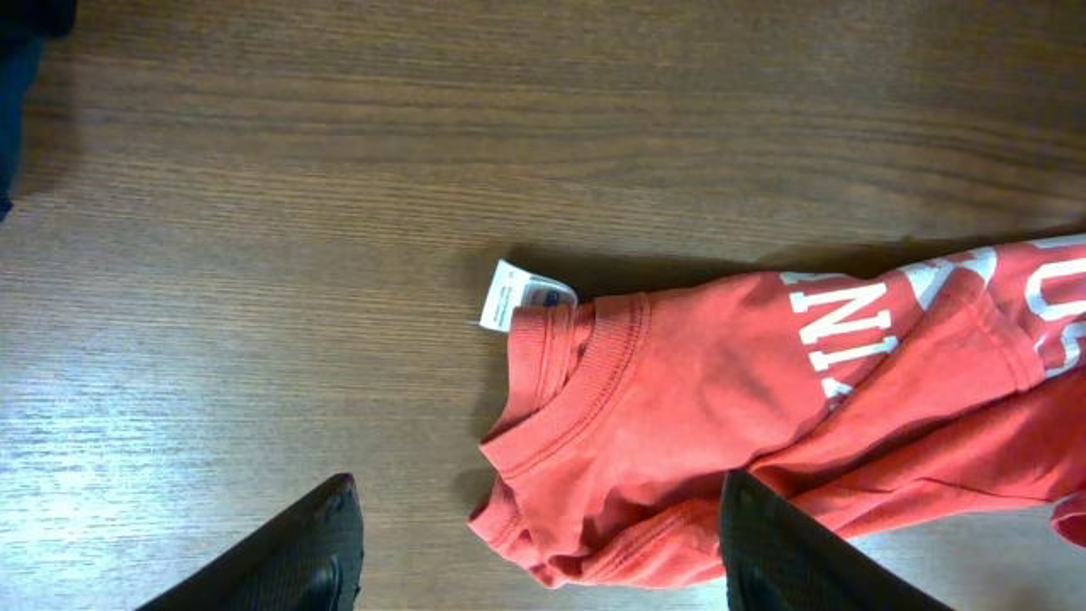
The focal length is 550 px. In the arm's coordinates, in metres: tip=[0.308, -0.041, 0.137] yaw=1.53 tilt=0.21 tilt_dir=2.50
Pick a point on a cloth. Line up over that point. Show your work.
Cloth: pixel (879, 389)
Spot straight below the gripper: (502, 293)
Gap right in the image ≈ 0.166 m
Gap up in the image ≈ -0.041 m
Image right, in the arm's axes = (cos(yaw), sin(yaw)) = (cos(1.53), sin(1.53)) = (0.041, 0.999)
Image up, in the arm's axes = (-sin(yaw), cos(yaw)) = (-0.999, 0.041)
Move = gap right × image right + gap up × image up = 0.166 × (0.041, 0.999) + (-0.041) × (-0.999, 0.041) = (0.048, 0.164) m
Target = tip + move = (0.308, -0.041) + (0.048, 0.164) = (0.356, 0.123) m
Length of the move = √(0.048² + 0.164²) = 0.171 m
Lined up before the move (within 0.02 m)? 0.171 ≥ 0.02, so no
